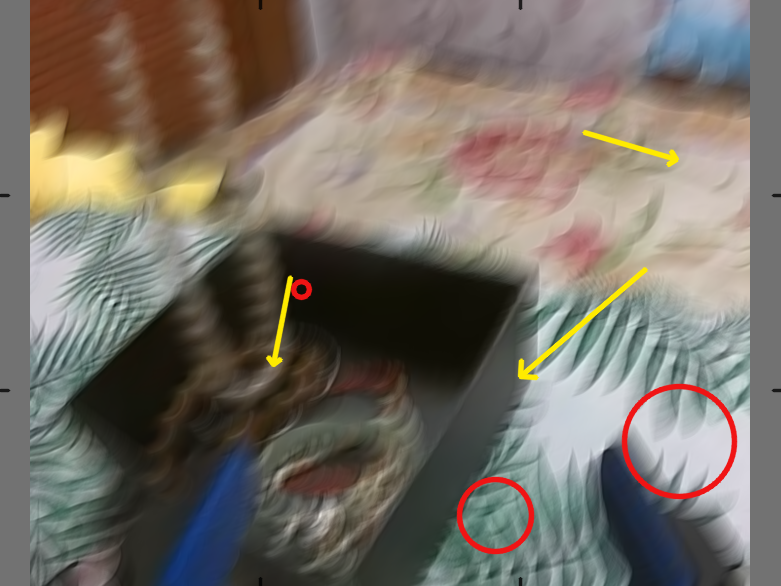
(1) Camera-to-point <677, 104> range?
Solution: 1143mm
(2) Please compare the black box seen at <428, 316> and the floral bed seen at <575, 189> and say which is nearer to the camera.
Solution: the black box
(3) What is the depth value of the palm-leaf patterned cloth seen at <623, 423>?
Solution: 224mm
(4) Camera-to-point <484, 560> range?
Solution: 189mm
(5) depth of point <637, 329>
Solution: 262mm
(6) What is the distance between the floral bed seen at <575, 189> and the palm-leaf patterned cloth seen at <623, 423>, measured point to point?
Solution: 774mm
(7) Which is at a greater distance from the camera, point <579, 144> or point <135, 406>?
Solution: point <579, 144>
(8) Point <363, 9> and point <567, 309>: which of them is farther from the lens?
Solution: point <363, 9>
